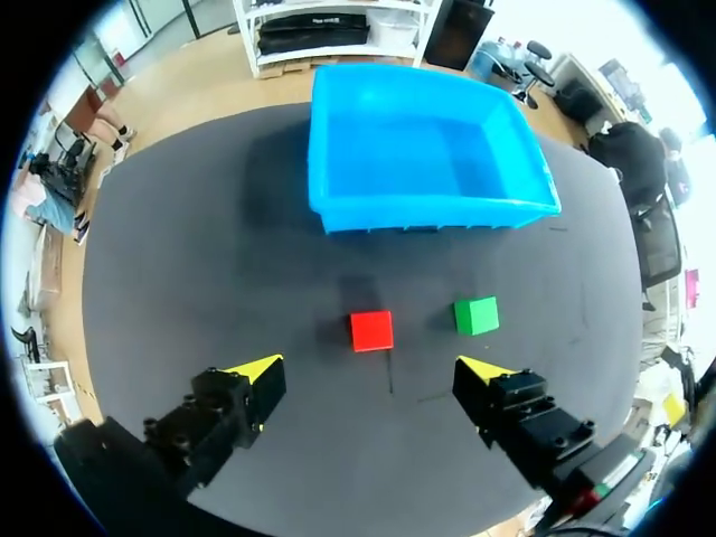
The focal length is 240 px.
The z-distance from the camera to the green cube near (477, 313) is 18.4 centimeters.
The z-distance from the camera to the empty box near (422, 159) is 22.8 centimeters.
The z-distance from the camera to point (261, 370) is 8.4 centimeters.
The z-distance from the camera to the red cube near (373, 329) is 17.6 centimeters.
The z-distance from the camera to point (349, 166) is 21.6 centimeters.
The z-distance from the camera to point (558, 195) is 25.7 centimeters.
